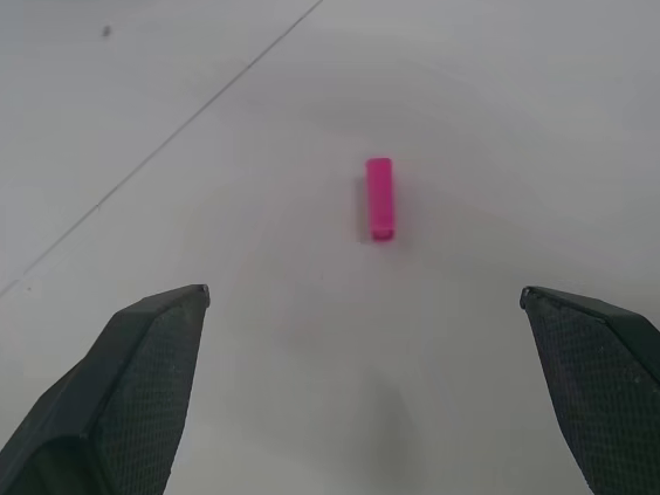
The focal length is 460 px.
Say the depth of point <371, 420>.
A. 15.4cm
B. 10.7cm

A. 15.4cm

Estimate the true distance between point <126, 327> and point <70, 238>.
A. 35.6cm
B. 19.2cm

B. 19.2cm

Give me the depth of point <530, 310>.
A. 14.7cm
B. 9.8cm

B. 9.8cm

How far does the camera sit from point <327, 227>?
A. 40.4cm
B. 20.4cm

B. 20.4cm

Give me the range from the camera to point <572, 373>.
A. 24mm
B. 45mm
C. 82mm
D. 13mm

C. 82mm

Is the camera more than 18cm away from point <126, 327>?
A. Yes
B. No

B. No

